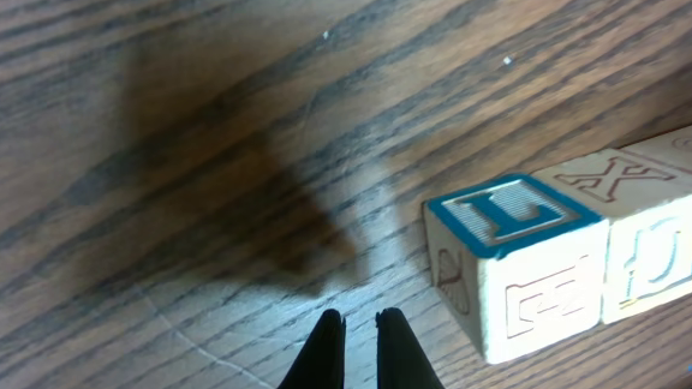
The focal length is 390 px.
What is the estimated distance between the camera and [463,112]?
0.095 m

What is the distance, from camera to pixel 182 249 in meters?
0.092

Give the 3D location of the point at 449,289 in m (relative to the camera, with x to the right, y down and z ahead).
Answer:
(0.027, 0.024, 0.099)

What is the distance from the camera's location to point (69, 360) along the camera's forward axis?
96mm

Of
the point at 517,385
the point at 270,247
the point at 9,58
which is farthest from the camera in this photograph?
the point at 517,385

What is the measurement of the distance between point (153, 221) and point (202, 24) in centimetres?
4.4

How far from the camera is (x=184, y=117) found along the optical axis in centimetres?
8.1

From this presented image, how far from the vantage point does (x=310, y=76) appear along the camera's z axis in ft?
0.274

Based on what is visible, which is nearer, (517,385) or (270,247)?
(270,247)

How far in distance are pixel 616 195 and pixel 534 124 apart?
0.026 m

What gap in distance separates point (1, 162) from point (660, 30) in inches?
6.09

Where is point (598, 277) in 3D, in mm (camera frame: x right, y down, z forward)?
(56, 19, 85)

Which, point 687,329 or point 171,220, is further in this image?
point 687,329

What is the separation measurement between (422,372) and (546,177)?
6.5cm

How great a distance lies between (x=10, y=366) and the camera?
0.094 m

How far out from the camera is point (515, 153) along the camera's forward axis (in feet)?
0.337

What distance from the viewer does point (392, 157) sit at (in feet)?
0.312

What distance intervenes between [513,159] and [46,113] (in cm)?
10.6

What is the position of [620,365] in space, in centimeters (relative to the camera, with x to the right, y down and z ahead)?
(11.0, 6.9, 15.3)

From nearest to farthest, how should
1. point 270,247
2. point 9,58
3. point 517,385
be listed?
1. point 9,58
2. point 270,247
3. point 517,385

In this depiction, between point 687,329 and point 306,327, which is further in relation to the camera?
point 687,329

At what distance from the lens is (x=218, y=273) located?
9.7 centimetres
